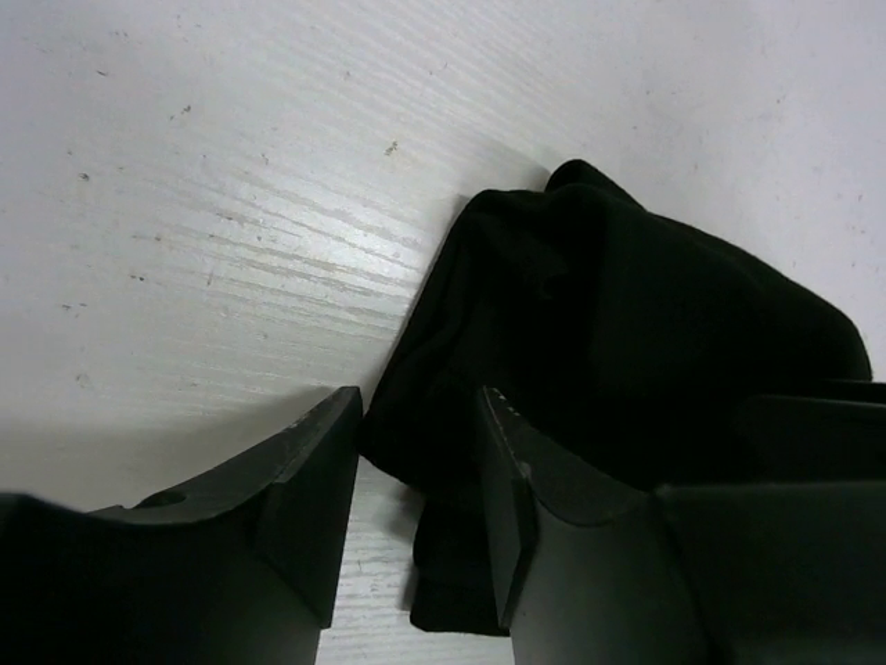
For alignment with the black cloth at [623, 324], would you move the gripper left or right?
right

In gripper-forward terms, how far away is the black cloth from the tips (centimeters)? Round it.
3

